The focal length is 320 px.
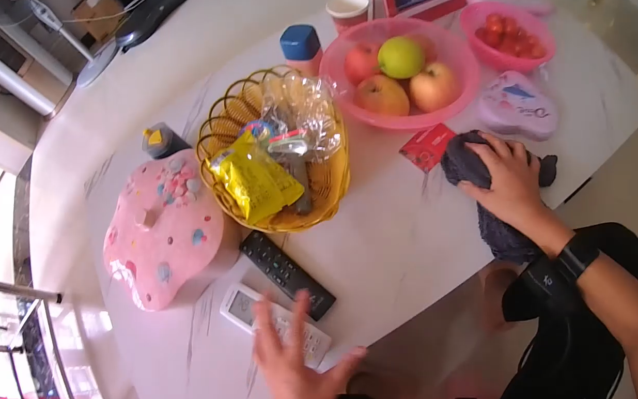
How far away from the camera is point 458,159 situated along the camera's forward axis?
1.218ft

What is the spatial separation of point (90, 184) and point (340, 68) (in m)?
0.59

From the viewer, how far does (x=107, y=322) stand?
45.6cm

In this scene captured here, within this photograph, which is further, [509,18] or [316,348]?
[509,18]

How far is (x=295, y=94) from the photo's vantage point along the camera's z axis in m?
0.39

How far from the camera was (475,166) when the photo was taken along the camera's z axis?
0.36 meters

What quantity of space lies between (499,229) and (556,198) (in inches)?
4.85

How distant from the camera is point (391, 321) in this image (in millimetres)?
366

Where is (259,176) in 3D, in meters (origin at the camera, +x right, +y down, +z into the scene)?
(-0.073, -0.029, 0.385)

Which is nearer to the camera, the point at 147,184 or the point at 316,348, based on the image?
the point at 316,348

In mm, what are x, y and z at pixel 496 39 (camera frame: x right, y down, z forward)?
(294, -289, 438)

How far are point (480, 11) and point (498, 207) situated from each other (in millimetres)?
404

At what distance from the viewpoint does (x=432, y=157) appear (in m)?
0.43

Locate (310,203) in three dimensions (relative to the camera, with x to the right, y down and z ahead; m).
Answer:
(-0.011, 0.005, 0.419)

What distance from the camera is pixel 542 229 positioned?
0.30 m

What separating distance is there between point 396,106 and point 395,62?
0.06 metres

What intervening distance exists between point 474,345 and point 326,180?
0.53m

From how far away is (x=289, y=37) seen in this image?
45.2 cm

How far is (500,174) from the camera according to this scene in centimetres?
34.2

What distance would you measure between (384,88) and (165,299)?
1.324 ft
